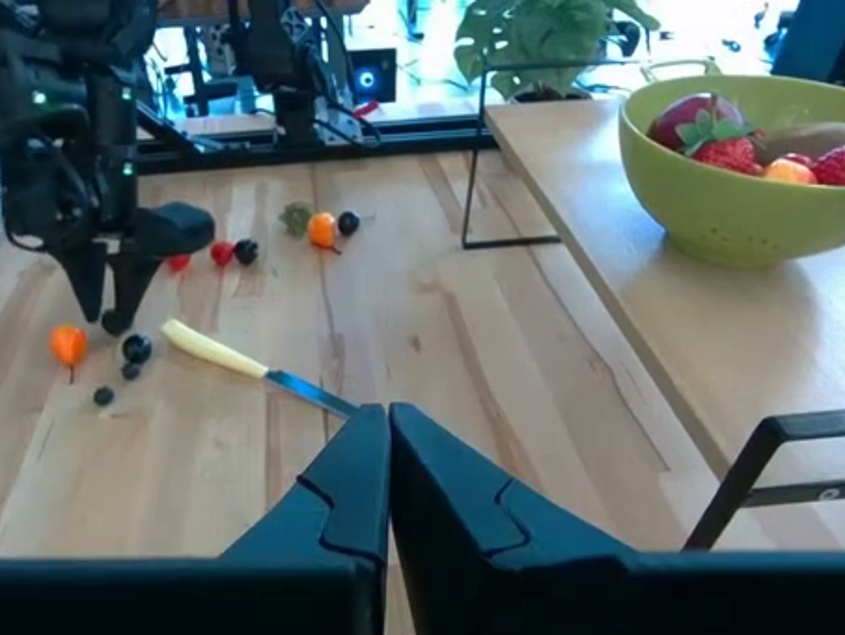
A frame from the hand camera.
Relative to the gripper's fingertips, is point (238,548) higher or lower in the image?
Lower

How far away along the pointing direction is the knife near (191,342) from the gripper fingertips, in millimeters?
381 millimeters

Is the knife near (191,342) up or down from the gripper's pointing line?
Down

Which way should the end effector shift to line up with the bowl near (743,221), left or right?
Right

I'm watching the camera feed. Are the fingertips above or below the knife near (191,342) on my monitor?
Below

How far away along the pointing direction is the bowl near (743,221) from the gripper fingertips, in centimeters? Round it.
19 centimeters

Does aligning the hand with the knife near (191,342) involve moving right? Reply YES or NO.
NO

